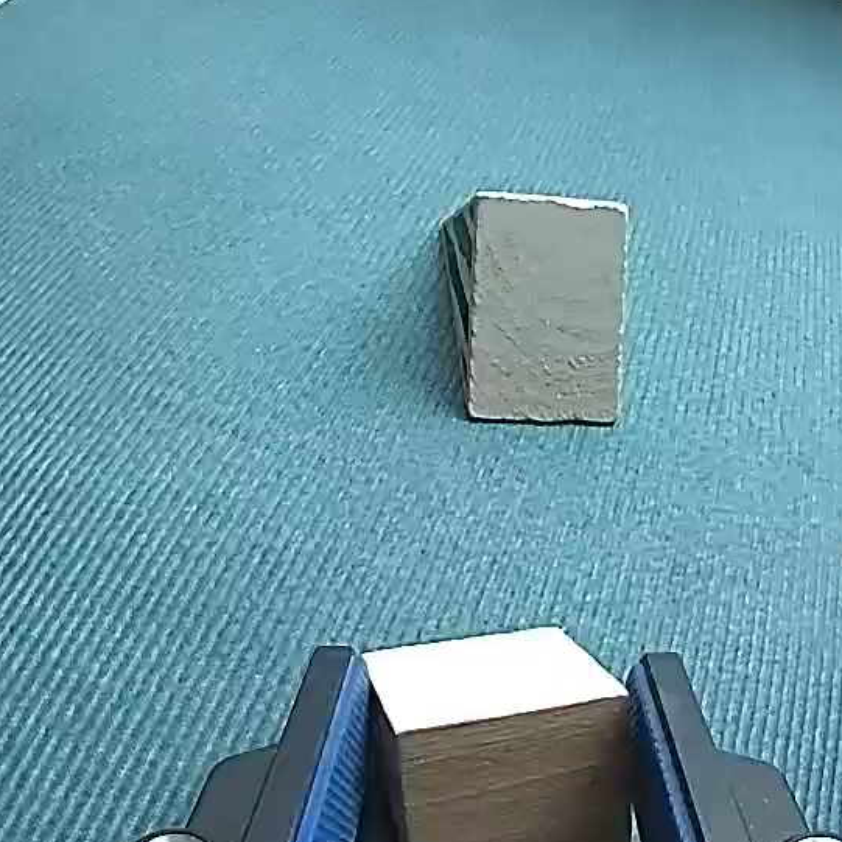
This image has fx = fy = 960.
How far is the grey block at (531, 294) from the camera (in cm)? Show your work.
Physical span: about 4.4 cm
Opposite edges: (528, 420), (534, 194)
Span in the image = sqrt((534 - 528)^2 + (420 - 194)^2) = 226 px
Distance from the camera = focal length * physical span / span in the image = 960 * 4.4 / 226 = 18.7 cm
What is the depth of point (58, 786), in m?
0.116
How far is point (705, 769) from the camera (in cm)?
9.4
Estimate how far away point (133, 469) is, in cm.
15.5
